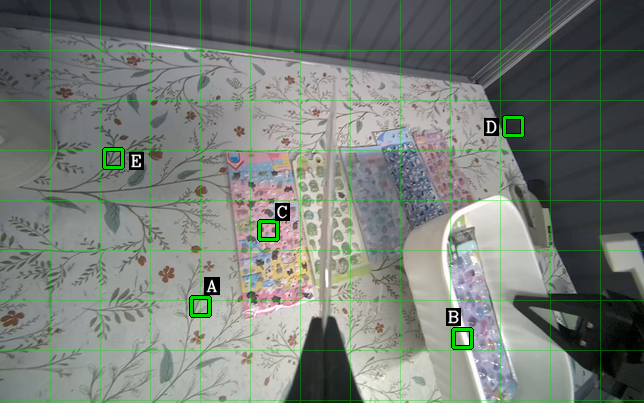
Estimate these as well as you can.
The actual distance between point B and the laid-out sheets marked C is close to 25.1 centimetres.
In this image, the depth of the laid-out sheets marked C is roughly 32.8 centimetres.
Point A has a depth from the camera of 27.2 centimetres.
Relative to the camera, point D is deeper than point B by 44.7 centimetres.
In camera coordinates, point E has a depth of 28.5 centimetres.
